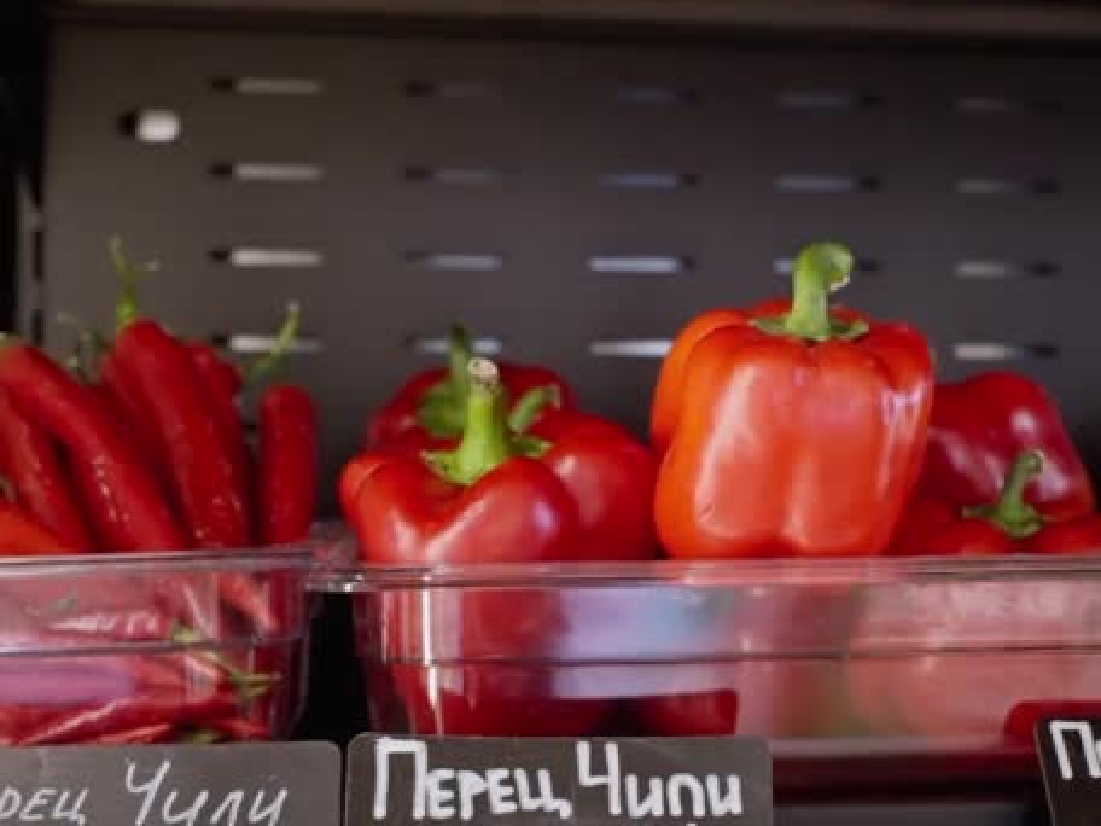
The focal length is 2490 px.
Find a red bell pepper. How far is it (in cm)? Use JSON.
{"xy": [469, 532], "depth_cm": 77.3}
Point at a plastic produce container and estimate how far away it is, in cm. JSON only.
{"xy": [783, 650], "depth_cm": 75.8}
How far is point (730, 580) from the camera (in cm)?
75.2
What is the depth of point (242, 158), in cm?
101.8
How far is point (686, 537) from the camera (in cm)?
79.7
